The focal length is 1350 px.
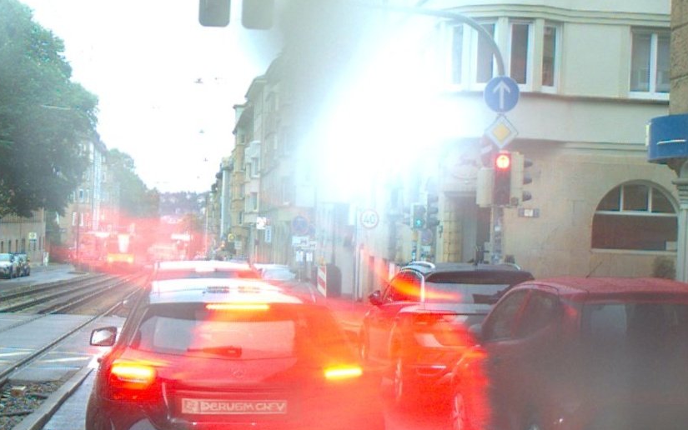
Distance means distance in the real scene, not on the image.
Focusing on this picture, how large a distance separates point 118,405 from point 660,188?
29.7 meters

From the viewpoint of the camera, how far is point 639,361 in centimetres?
927

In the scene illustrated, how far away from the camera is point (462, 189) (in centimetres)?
3510

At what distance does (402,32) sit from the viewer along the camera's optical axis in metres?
45.2

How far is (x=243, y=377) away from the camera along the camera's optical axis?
7522 mm

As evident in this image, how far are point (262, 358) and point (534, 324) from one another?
2.92 m

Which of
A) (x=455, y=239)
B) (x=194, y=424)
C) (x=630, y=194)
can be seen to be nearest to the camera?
(x=194, y=424)

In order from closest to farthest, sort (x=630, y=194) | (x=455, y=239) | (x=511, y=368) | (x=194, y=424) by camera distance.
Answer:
1. (x=194, y=424)
2. (x=511, y=368)
3. (x=455, y=239)
4. (x=630, y=194)

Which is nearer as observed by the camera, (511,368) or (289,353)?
(289,353)

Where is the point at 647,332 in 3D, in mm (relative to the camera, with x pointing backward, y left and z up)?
(-9486, -2086, -772)

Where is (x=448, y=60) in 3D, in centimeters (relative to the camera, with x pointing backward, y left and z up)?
(-3567, -270, 384)

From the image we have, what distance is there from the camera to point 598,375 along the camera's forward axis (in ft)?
30.1

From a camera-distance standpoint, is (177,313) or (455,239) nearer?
(177,313)

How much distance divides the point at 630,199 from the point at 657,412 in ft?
104

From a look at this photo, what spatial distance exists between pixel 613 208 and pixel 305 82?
35193 millimetres

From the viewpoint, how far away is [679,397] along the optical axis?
9.22m

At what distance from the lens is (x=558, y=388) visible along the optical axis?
9207 mm

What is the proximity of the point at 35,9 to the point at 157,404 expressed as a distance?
73996mm

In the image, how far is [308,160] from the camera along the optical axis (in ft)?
240

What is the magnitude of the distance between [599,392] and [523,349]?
0.95m

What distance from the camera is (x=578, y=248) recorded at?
35.1 m

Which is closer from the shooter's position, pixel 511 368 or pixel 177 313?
pixel 177 313

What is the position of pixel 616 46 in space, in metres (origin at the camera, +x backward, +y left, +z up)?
(-35.39, -6.94, 4.10)
